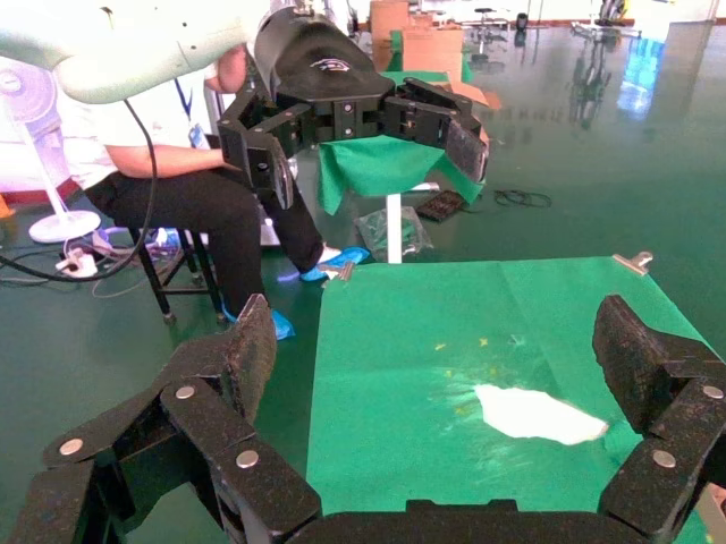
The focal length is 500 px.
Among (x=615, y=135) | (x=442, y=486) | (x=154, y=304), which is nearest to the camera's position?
(x=442, y=486)

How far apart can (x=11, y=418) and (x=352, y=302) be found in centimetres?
71.5

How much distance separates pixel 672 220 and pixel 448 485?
1234 millimetres

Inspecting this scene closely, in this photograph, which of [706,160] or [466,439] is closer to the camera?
[466,439]

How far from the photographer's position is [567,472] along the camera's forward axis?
1.822 feet

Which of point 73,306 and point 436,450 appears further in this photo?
point 73,306

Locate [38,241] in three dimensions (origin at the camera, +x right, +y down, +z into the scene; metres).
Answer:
(-0.986, -0.091, 1.576)

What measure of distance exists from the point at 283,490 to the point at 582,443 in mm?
611

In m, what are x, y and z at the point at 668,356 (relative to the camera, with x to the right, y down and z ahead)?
(0.070, 0.019, 0.107)

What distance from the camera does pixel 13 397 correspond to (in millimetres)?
1051

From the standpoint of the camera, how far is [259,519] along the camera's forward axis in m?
0.071

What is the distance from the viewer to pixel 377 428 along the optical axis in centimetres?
63.1

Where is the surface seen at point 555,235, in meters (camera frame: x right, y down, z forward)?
(0.538, -0.103, 1.346)

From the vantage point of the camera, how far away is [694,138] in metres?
1.908

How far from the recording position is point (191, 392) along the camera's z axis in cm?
9.9

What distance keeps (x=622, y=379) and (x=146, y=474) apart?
0.367ft

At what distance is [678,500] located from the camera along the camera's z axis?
0.068 m

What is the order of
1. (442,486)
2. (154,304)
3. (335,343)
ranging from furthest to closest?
(154,304), (335,343), (442,486)

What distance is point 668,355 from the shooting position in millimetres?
108

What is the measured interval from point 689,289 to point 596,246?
0.828 feet

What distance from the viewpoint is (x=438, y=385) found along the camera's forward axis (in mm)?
685

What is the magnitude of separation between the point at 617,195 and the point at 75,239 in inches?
67.13

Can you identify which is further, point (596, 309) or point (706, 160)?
point (706, 160)
